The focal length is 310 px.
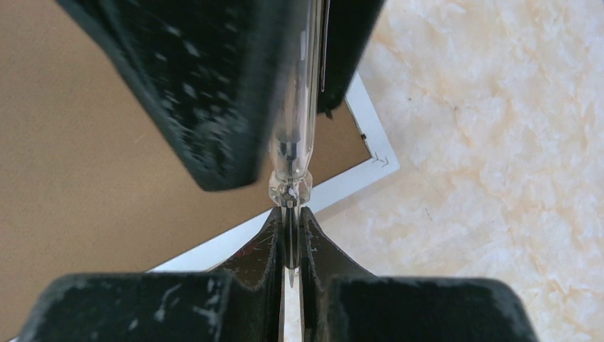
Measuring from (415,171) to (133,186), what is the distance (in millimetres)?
228

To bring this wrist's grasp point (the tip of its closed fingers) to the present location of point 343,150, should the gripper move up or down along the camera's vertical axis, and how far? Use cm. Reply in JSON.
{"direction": "up", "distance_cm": 3.8}

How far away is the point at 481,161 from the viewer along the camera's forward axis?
0.944ft

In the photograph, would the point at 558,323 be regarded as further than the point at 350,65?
Yes

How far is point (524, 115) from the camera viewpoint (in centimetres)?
29.7

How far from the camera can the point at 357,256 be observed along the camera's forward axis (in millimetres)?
265

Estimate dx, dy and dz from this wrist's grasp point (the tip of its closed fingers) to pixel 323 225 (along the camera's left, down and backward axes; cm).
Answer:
(-2.1, 2.3, -11.0)

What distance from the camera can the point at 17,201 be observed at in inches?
7.90

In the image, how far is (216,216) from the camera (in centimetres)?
22.3

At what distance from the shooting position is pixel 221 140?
4.7 centimetres

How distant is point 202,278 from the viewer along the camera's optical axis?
1.38 inches

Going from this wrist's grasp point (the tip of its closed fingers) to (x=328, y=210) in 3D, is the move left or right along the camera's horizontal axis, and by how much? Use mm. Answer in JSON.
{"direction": "right", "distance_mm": 26}

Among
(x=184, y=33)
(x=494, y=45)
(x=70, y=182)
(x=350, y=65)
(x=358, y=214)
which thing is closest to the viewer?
(x=184, y=33)

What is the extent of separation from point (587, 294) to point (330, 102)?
1.271 ft

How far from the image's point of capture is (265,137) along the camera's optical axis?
4.9cm

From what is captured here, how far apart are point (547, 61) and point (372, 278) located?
1.231ft

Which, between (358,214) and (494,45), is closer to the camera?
(358,214)

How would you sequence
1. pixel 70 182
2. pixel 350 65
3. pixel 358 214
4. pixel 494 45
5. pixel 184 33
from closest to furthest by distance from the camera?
pixel 184 33 → pixel 350 65 → pixel 70 182 → pixel 358 214 → pixel 494 45

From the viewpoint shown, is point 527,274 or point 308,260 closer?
point 308,260

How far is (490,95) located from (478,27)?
0.213 ft

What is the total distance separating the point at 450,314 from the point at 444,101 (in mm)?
285

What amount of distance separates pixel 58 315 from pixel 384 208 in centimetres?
25.8

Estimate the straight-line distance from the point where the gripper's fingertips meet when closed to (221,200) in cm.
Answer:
9.3

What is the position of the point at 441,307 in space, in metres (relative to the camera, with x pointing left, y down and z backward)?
(-0.015, 0.014, -0.033)

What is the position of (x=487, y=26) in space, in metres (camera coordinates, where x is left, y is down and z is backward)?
(-0.175, -0.139, -0.288)

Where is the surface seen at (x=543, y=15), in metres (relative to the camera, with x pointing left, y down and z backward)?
(-0.237, -0.155, -0.300)

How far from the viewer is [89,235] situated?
0.21 meters
